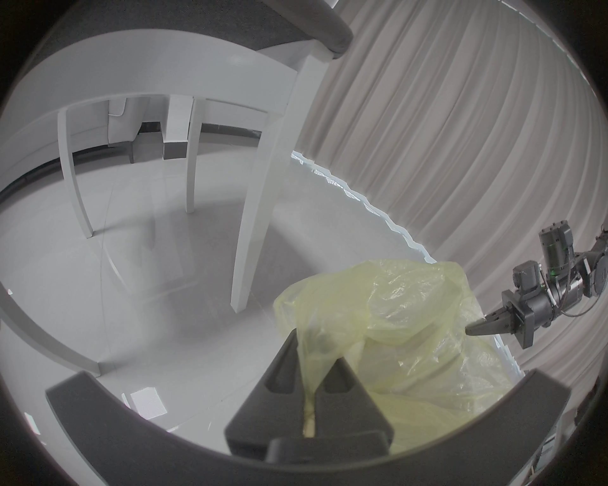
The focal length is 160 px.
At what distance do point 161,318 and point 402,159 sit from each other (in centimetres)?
144.2

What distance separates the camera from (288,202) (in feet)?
2.560

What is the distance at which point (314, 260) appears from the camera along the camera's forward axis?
21.62 inches

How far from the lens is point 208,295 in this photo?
324 millimetres

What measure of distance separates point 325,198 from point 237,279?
0.857 meters

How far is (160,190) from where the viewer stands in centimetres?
48.5

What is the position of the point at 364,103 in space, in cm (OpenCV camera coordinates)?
(48.9, -116.2, 104.0)

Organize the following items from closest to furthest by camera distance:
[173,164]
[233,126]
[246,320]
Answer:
[246,320] < [173,164] < [233,126]

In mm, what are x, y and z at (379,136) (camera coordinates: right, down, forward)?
(569, -830, 1055)

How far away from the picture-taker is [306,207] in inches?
31.96

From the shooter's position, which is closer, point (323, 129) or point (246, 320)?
point (246, 320)

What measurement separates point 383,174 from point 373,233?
560 millimetres

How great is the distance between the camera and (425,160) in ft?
3.021

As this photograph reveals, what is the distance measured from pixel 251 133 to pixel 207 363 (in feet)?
6.543

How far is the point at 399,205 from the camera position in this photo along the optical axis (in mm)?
1121

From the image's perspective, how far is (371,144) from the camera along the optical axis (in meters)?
1.125

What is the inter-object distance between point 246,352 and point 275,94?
0.381 m

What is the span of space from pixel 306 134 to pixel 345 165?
556 millimetres

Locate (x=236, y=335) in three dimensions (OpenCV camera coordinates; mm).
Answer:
(-138, 184, 289)

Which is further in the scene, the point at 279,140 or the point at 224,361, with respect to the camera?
the point at 224,361

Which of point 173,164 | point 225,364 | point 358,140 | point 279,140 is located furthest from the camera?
point 358,140

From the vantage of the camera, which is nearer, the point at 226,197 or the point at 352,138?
the point at 226,197

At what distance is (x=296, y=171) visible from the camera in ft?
4.008
